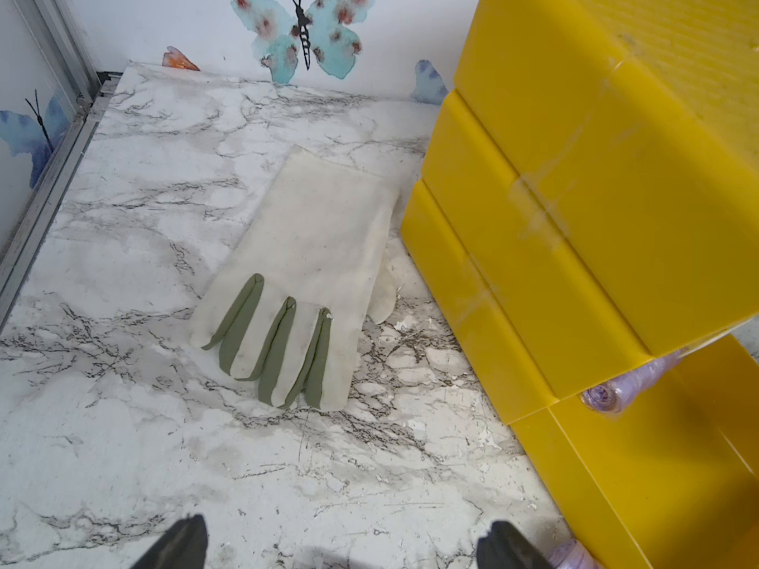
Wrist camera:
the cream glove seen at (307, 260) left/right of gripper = Left
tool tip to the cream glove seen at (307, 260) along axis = 0.286 m
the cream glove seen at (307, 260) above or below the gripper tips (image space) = Above
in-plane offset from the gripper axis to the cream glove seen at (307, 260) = Left: 0.030 m; down: 0.025 m
